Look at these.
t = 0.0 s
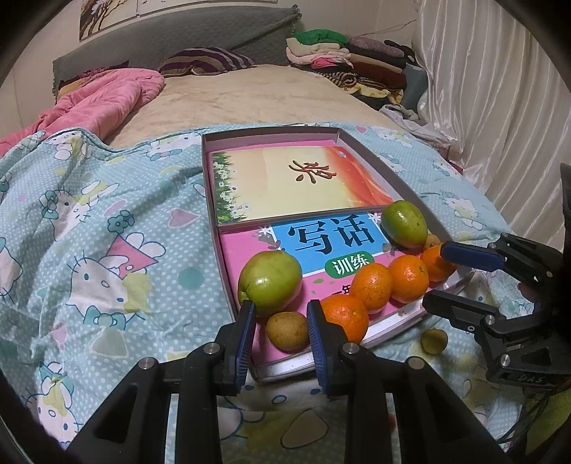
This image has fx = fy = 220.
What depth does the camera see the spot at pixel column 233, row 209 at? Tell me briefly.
Somewhere near 7.9 inches.
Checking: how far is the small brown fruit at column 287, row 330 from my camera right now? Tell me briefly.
Maybe 4.9 inches.
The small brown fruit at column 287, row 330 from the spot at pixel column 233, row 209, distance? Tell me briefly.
Close to 4.9 inches.
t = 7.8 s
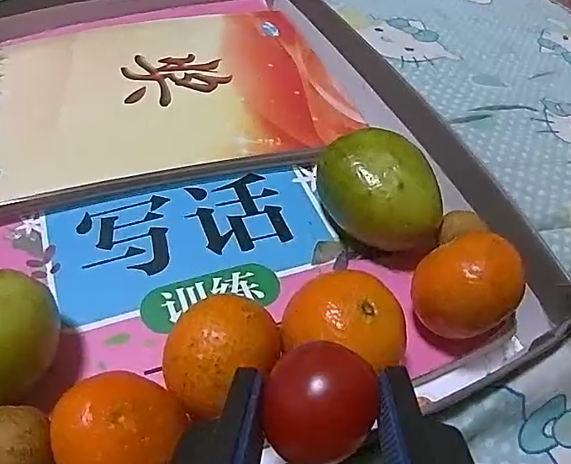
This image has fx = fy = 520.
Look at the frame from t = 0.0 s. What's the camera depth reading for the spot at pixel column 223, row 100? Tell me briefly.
About 19.0 inches from the camera.
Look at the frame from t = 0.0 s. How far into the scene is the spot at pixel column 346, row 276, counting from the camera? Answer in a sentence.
The spot at pixel column 346, row 276 sits about 7.1 inches away.
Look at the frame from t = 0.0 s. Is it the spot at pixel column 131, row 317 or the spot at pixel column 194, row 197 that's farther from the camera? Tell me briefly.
Looks like the spot at pixel column 194, row 197.
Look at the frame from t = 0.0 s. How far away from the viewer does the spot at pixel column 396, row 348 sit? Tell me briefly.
Looks like 5.3 inches.
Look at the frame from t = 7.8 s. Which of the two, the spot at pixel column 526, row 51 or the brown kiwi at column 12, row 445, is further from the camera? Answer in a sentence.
The spot at pixel column 526, row 51 is further.
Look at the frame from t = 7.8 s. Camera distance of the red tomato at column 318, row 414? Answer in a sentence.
It's roughly 4.1 inches from the lens.
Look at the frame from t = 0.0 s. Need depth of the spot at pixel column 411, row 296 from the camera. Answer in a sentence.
I'd say 5.8 inches.
